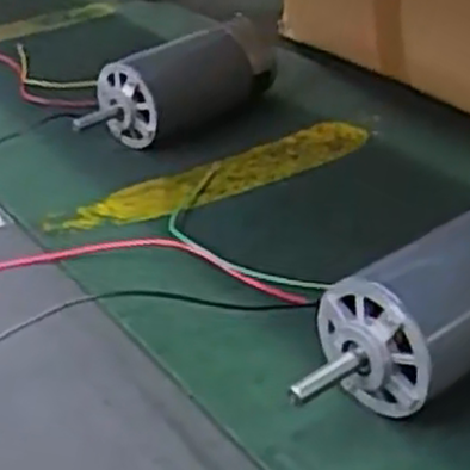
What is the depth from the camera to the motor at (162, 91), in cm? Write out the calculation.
Edge pixels: (73, 125), (275, 51)
Physical span across the line of sight ≈ 20.8 cm
Apparent span = √((275 − 73)² + (125 − 51)²) = 215 px
Focal length ≈ 950 px
Depth = focal length × physical span / apparent span = 950 × 20.8 / 215 = 91.9 cm
